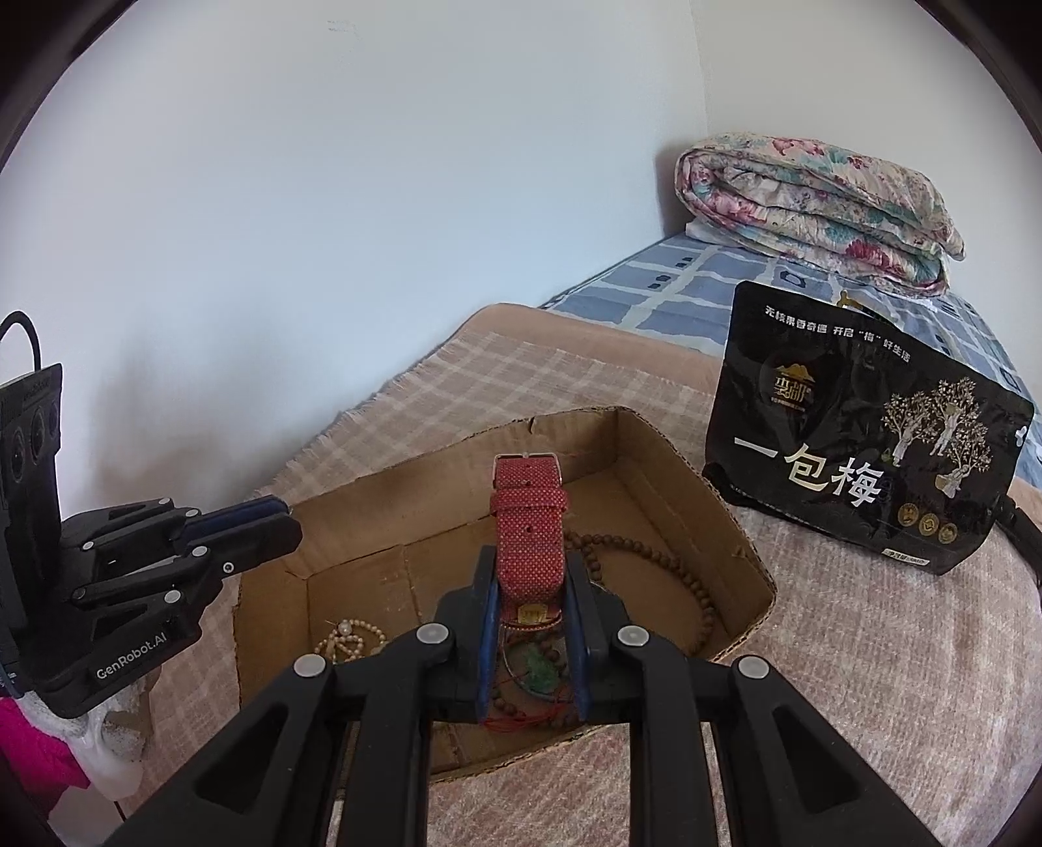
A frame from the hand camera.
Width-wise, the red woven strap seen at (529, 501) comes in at 1.8 centimetres.
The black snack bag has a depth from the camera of 18.5 centimetres.
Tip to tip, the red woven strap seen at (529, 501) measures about 5.0 centimetres.
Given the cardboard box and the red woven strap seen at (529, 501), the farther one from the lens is the cardboard box.
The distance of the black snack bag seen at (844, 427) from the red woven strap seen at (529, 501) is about 20.8 centimetres.
